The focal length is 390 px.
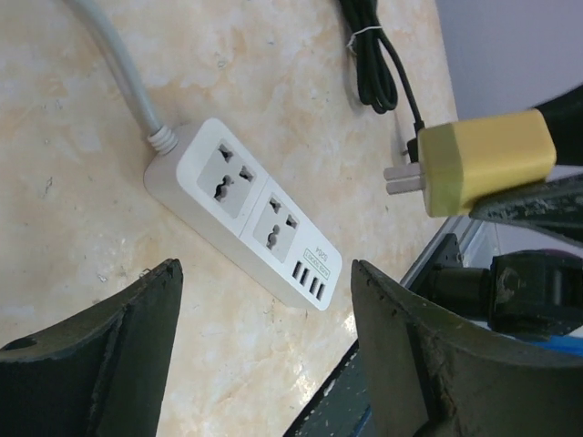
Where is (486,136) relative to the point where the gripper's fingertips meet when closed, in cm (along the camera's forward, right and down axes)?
(0.3, 8.3, -5.0)

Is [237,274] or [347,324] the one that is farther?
[347,324]

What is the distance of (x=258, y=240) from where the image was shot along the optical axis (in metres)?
0.239

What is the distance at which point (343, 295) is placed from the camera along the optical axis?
0.363m

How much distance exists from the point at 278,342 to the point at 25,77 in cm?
22.9

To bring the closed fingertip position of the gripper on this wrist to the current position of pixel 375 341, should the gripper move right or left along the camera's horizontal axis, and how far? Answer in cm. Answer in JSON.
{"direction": "right", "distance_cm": 3.5}

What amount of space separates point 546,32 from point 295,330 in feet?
1.865

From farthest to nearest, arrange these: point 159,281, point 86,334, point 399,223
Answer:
point 399,223 → point 159,281 → point 86,334

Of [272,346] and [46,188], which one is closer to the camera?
[46,188]

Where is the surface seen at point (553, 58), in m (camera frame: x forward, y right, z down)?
(0.586, 0.375, -0.230)

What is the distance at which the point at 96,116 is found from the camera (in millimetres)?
195

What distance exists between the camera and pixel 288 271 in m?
0.259

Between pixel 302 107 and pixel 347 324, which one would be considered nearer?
pixel 302 107

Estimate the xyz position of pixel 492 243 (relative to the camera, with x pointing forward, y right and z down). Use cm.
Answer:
(71.9, 35.5, 4.5)

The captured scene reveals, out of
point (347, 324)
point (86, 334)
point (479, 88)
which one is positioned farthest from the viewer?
point (479, 88)

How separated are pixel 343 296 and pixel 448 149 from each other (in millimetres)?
230

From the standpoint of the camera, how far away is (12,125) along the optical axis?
16.6 cm

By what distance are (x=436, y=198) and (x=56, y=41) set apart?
0.190 meters

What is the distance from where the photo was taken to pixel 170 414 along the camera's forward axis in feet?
0.729

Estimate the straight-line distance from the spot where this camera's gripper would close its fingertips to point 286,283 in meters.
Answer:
0.115

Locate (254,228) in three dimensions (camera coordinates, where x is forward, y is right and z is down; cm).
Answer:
(23.6, -2.3, 0.6)

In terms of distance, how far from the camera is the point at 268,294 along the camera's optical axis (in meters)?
0.288

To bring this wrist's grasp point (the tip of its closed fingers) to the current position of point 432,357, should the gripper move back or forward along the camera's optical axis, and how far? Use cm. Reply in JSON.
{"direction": "back", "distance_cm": 7.0}

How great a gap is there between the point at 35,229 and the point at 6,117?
5.1 centimetres

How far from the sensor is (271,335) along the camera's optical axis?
0.946 feet

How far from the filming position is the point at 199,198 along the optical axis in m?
0.205

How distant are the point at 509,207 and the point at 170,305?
0.446 ft
